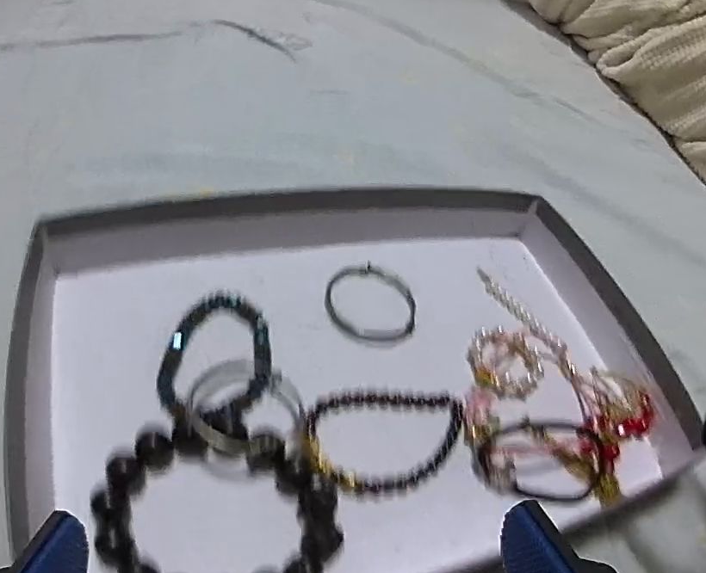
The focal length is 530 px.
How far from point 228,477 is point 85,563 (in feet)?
0.296

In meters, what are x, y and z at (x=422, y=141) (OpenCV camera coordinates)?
(0.055, -0.113, 0.401)

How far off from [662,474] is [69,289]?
12.41 inches

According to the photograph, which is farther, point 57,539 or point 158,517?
point 158,517

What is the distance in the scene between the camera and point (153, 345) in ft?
0.720

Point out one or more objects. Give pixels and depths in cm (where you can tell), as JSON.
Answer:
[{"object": "large black bead bracelet", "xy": [209, 538]}, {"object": "shallow grey tray", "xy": [25, 349], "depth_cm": 17.3}]

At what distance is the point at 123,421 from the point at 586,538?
0.205 meters

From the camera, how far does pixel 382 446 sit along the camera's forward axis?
0.209m

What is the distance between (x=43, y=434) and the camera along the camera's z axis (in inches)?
6.62

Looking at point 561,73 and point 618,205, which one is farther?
point 561,73

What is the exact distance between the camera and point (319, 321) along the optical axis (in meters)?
0.251

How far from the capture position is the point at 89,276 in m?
0.239

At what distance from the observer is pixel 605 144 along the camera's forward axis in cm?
50.4

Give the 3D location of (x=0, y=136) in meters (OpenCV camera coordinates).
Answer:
(-0.253, -0.122, 0.319)

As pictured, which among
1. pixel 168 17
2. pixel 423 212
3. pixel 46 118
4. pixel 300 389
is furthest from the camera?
pixel 168 17

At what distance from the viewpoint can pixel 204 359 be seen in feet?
0.725

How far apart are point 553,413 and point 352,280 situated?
0.122 metres

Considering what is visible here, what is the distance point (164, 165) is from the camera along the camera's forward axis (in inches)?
12.52
